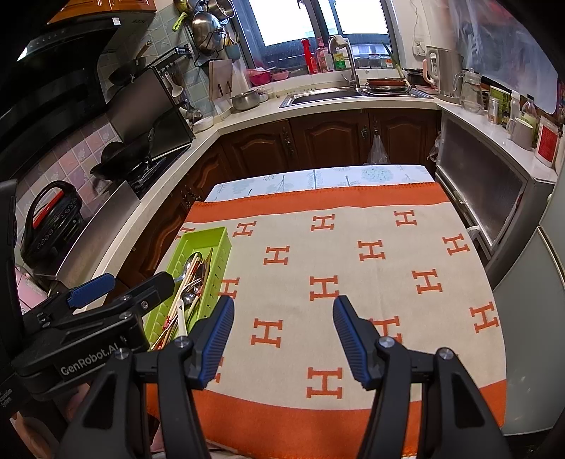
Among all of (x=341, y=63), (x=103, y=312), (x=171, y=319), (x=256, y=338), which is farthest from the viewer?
(x=341, y=63)

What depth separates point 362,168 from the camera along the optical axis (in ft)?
1.812

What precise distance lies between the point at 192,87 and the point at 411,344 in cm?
136.4

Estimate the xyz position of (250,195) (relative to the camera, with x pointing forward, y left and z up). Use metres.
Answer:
(0.589, 0.092, 0.135)

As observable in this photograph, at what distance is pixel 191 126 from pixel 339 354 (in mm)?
1213

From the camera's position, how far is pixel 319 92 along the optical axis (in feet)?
3.523

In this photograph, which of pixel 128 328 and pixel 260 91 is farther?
pixel 260 91

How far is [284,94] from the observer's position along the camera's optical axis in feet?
3.909

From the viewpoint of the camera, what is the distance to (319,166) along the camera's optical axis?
1031 millimetres

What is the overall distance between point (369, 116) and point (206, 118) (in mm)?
850

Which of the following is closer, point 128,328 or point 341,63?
point 128,328

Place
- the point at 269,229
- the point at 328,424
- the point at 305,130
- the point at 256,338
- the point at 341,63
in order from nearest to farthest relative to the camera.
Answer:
the point at 328,424
the point at 256,338
the point at 269,229
the point at 305,130
the point at 341,63

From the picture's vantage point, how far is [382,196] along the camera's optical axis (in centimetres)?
44.9

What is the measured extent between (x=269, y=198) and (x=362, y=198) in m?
0.230

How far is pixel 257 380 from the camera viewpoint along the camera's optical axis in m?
0.256

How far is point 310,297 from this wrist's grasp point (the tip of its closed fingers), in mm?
211

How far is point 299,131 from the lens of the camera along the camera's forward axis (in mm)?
903

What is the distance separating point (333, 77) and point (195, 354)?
61.17 inches

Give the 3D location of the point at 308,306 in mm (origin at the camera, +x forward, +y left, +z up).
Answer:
(320, -38, -97)

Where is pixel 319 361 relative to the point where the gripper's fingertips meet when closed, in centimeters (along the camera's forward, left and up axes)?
(12.8, -4.8, -12.3)

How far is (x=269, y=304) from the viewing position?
13.35 inches

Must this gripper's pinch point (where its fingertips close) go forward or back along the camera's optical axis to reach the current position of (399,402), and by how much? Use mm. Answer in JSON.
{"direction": "back", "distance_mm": 82}

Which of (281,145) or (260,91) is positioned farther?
(260,91)

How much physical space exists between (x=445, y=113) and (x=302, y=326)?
1.022m

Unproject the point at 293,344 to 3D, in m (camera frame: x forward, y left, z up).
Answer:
(0.284, -0.015, -0.144)

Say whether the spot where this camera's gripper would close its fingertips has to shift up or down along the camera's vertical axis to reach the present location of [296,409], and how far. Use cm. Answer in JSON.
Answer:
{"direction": "down", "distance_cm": 17.6}

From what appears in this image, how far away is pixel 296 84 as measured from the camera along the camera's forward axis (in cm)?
114.9
